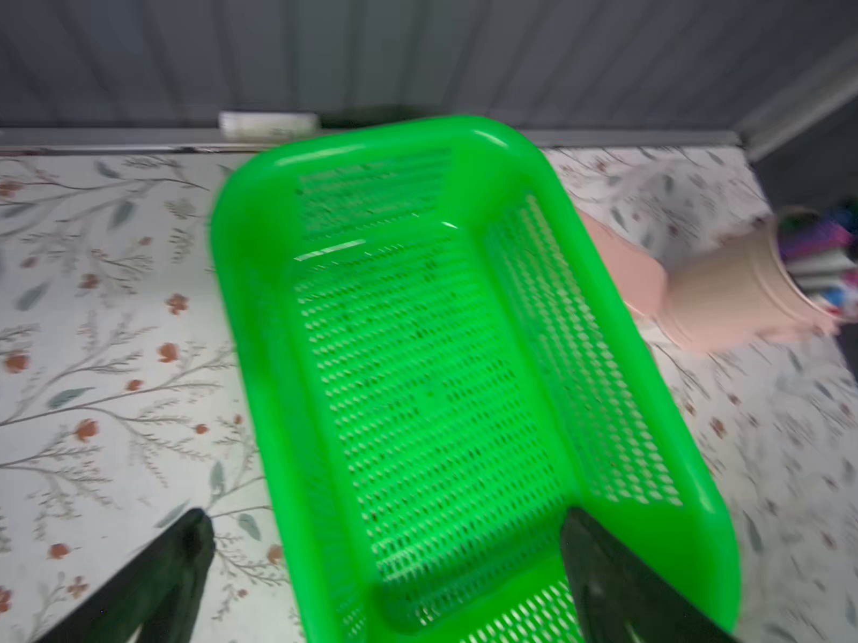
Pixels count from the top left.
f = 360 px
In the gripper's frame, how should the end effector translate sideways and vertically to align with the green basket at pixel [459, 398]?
0.070 m to the right and 0.114 m down.
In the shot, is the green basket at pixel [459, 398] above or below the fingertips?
Above.
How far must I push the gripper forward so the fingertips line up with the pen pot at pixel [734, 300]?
About 0.228 m.
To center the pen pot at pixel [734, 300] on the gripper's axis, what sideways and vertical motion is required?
0.311 m to the right and 0.040 m down.
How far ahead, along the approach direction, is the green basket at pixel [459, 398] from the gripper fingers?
About 0.194 m.
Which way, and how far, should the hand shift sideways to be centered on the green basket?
0.070 m to the right.
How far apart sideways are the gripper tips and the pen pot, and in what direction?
0.311 m to the right.
